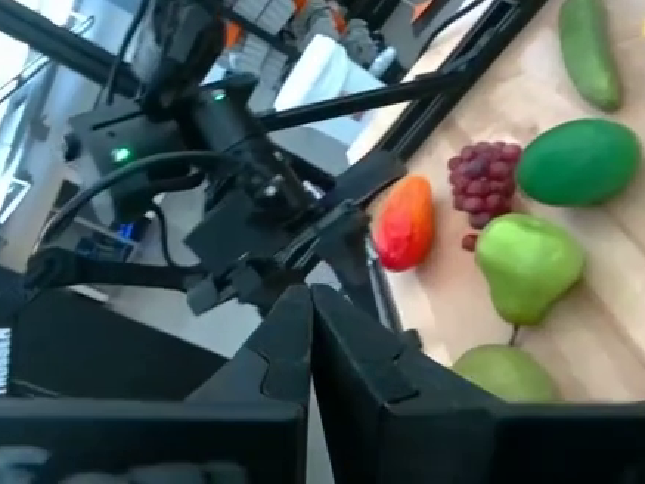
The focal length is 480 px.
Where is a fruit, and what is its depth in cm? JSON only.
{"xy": [577, 166], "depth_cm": 36.1}
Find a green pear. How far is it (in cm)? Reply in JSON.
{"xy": [529, 254], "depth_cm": 36.0}
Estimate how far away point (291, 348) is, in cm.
7.2
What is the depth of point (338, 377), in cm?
7.7
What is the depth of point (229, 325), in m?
3.262
